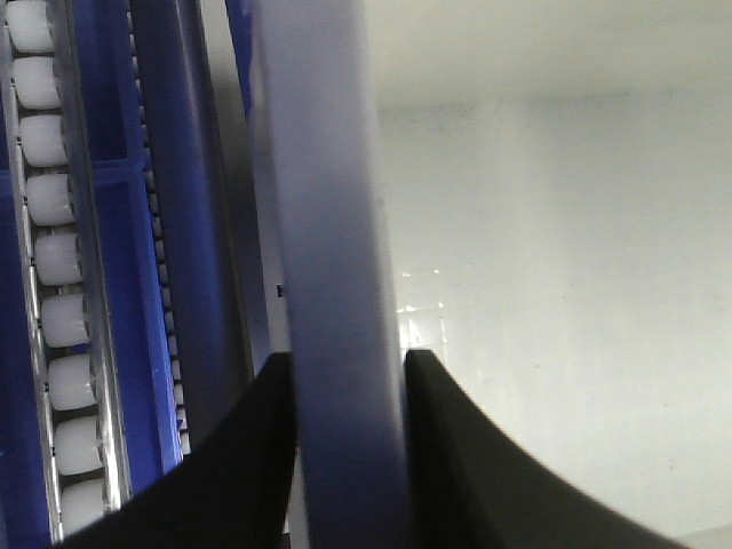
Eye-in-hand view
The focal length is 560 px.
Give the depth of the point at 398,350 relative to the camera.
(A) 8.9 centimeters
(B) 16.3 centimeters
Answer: A
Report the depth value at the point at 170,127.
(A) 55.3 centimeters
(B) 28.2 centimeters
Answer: B
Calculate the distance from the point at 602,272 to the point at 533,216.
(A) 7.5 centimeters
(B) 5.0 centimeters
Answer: B
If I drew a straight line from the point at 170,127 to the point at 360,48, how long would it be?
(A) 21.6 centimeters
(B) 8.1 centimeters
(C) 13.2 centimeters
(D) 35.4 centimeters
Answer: A
